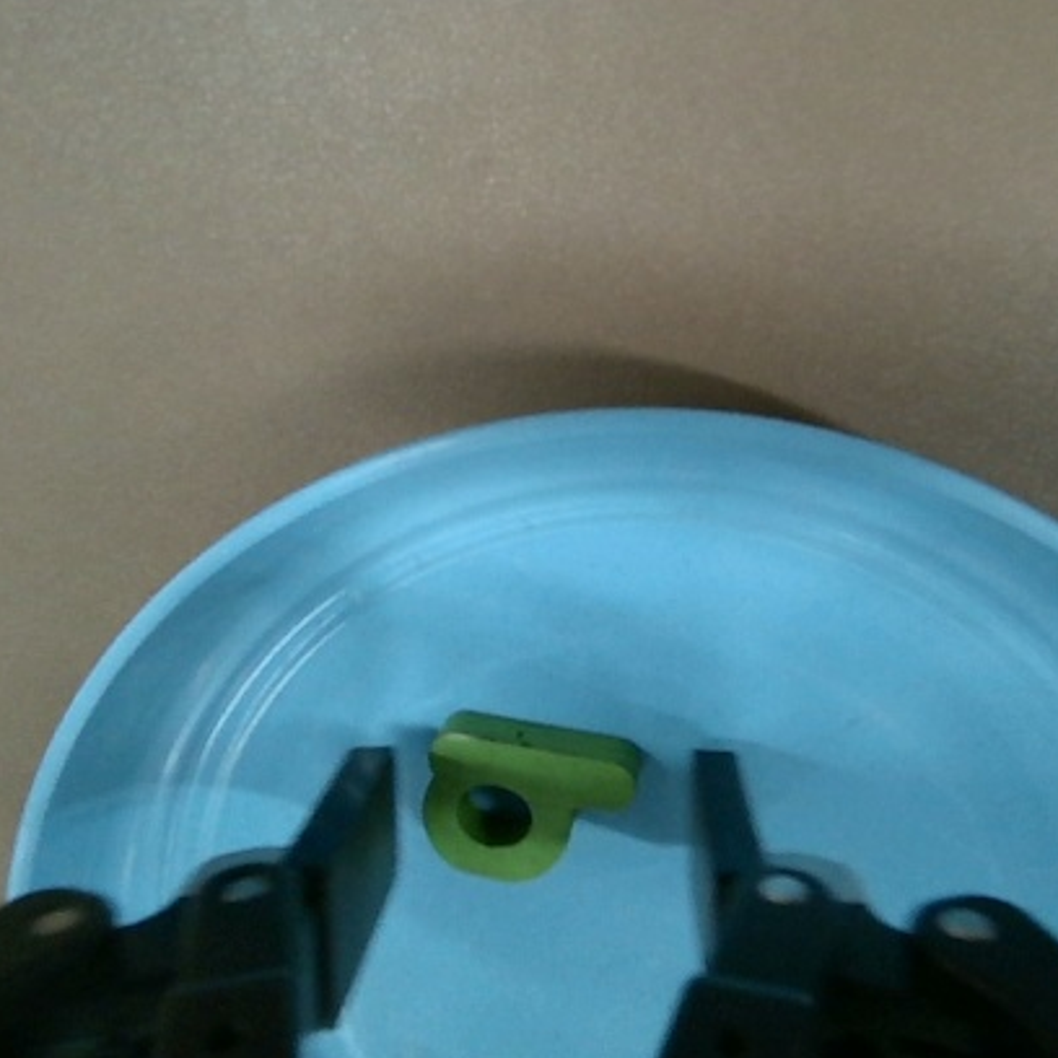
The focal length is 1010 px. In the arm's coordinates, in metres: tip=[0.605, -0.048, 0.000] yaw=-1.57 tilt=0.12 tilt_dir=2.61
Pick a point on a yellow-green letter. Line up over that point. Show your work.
Yellow-green letter: pixel (522, 792)
Spot straight below the gripper: (539, 839)
Offset right in the picture: about -0.002 m
Offset up in the picture: about 0.012 m
Picture right, in the arm's axes = (cos(yaw), sin(yaw)) = (cos(-1.57), sin(-1.57)) = (0.001, -1.000)
Picture up, in the arm's axes = (-sin(yaw), cos(yaw)) = (1.000, 0.001)
Move = offset right * picture right + offset up * picture up = -0.002 * (0.001, -1.000) + 0.012 * (1.000, 0.001) = (0.012, 0.002) m
New position = tip + move = (0.605, -0.048) + (0.012, 0.002) = (0.617, -0.046) m
Length of the move = sqrt(0.012^2 + 0.002^2) = 0.012 m
Already lined up (within 0.02 m)? 0.012 < 0.02, so yes
